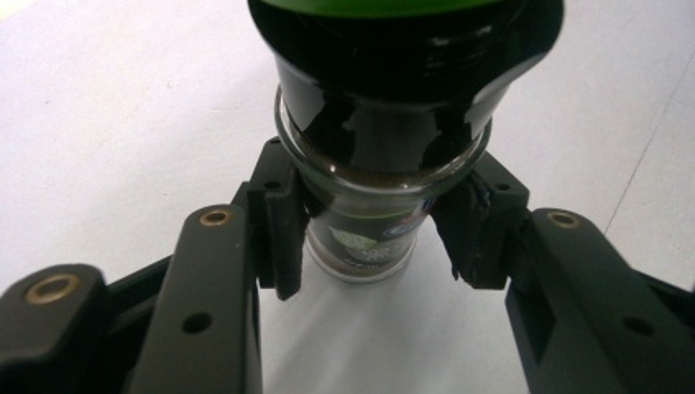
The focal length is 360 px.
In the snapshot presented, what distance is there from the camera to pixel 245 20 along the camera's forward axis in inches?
7.46

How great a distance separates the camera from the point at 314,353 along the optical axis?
0.119 meters

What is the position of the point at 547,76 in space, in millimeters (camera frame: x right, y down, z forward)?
(100, -60, 177)

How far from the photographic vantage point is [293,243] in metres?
0.066

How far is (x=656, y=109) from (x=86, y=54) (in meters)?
0.280

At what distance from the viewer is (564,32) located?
0.192m

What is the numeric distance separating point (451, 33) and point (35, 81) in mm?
210

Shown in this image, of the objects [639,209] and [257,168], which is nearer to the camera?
[257,168]

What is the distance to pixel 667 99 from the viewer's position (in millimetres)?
173

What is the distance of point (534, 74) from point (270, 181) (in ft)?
0.544

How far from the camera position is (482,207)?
6.3 cm

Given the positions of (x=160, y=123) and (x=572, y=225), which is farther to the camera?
(x=160, y=123)

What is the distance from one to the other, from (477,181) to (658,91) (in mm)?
175

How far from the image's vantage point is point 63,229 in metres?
0.137

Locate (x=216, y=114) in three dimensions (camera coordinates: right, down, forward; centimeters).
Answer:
(-6.0, -3.8, 16.3)

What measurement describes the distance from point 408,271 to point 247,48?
0.446 ft

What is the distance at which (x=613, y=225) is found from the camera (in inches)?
5.61

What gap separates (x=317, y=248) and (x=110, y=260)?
0.084 meters

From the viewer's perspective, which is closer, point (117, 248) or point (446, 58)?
point (446, 58)

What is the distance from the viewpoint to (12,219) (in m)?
0.139

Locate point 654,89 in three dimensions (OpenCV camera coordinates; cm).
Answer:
(15.2, -5.3, 17.6)

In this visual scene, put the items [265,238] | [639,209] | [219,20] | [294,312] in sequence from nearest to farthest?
[265,238] → [294,312] → [639,209] → [219,20]

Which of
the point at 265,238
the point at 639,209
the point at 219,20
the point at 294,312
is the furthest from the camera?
the point at 219,20
